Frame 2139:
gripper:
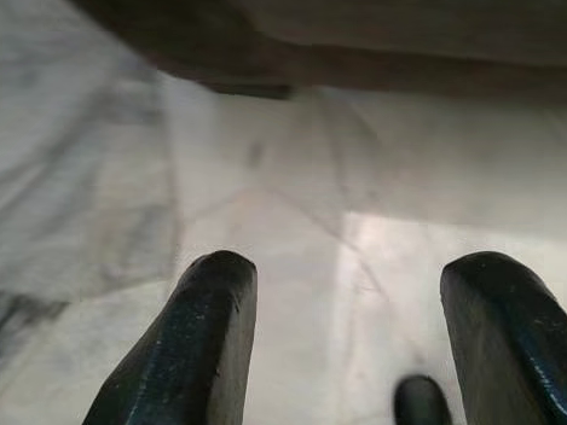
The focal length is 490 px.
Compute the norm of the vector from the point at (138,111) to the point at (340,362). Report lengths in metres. 0.533
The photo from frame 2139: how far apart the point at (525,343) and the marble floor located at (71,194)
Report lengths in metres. 0.864
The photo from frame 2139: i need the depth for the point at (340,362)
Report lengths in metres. 0.634
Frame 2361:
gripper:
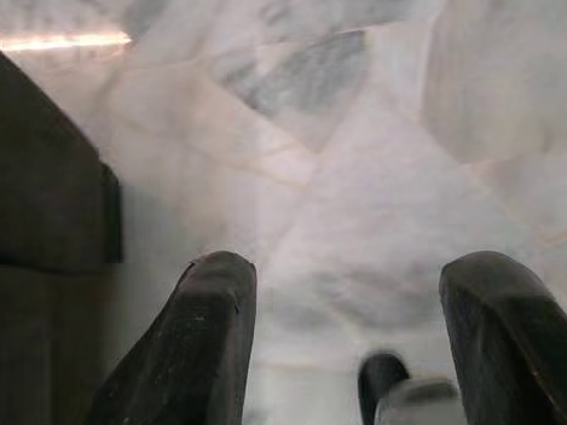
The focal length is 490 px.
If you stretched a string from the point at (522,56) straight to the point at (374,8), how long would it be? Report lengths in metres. 0.219
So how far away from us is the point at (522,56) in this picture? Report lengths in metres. 0.669
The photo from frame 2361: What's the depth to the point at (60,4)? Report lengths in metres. 0.818
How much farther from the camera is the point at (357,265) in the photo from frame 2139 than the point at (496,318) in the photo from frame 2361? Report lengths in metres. 0.597
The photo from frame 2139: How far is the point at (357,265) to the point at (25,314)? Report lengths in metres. 0.519
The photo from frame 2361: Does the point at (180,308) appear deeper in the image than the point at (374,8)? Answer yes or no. no
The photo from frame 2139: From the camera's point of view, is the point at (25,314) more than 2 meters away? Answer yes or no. no
